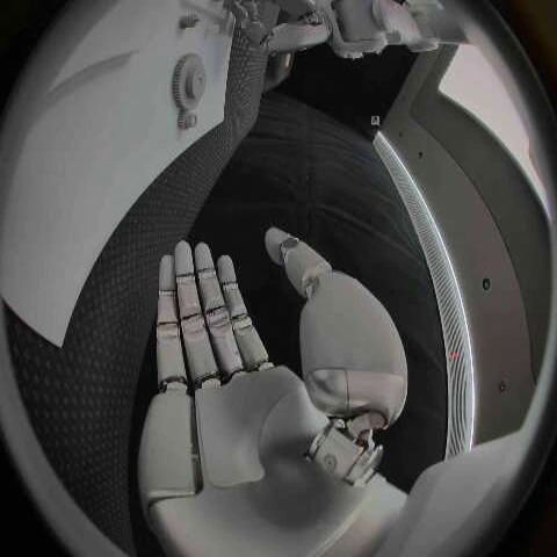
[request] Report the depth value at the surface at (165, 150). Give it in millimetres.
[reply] 136 millimetres.
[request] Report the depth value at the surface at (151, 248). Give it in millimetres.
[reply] 173 millimetres.
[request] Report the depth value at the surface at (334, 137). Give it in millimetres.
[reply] 1631 millimetres.
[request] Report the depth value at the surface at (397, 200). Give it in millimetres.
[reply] 1418 millimetres.
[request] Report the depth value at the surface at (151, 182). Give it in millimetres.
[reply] 137 millimetres.
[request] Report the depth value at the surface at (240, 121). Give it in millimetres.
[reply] 386 millimetres.
